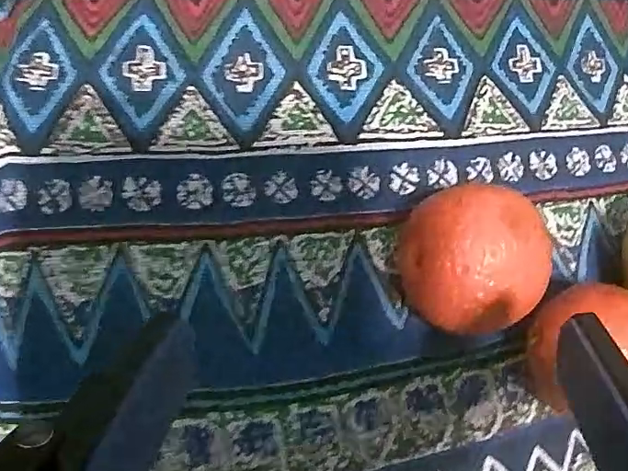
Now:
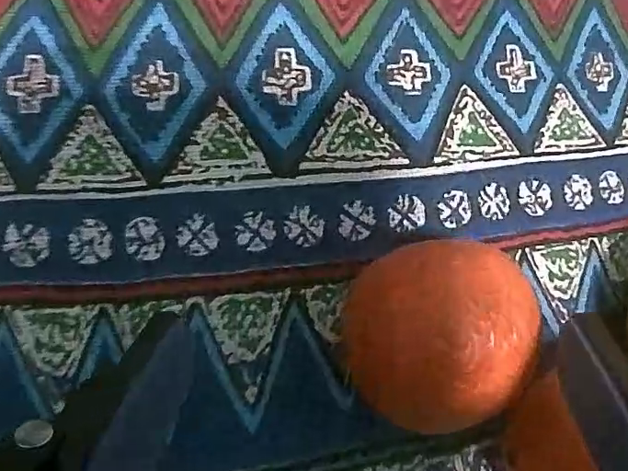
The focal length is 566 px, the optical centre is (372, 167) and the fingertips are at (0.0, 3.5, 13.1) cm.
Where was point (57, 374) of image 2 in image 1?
[166, 297]
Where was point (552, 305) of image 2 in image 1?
[560, 251]
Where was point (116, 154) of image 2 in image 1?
[214, 124]
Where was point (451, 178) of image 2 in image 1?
[476, 148]
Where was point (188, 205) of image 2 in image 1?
[272, 164]
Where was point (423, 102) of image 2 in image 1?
[453, 89]
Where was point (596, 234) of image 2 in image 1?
[594, 195]
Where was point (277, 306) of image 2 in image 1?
[344, 244]
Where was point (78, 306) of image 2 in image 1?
[185, 242]
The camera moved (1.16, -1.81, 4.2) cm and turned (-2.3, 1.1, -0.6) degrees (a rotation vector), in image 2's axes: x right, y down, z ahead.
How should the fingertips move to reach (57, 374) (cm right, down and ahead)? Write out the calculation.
In image 1: (166, 297)
Lens distortion: too large to triangulate
Estimated depth ≈ 11.3 cm
Right of the camera ≈ -7.5 cm
Down from the camera ≈ 4.9 cm
Offset = (right, down, depth) - fingertips = (-7.5, 4.9, 11.3) - (0.0, 3.5, 13.1) = (-7.5, 1.4, -1.8) cm
Is that point where the fingertips would close? no
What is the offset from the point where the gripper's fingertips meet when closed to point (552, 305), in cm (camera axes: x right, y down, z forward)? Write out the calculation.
In image 1: (560, 251)
Lens distortion: large, but it has little effect on this depth
With the camera's turn undone = (560, 251) rotated by (2.3, -1.1, 0.6) degrees = (546, 229)
Parallax in y = 229 - 305 = -76 px
Pixels from centre = 229 - 167 = 62 px
Depth = (focal length · move down - pixels from centre · move ahead) / parallax = (566 · (-1.81) - 62 · 4.2) / (-76) = (-1024.46 - 260.4) / (-76) = -1284.86 / (-76) = 16.9 cm
Right of the camera ≈ 5.7 cm
Down from the camera ≈ 4.4 cm
Offset = (right, down, depth) - fingertips = (5.7, 4.4, 16.9) - (0.0, 3.5, 13.1) = (5.7, 0.9, 3.8) cm
Is that point where the fingertips would close? no
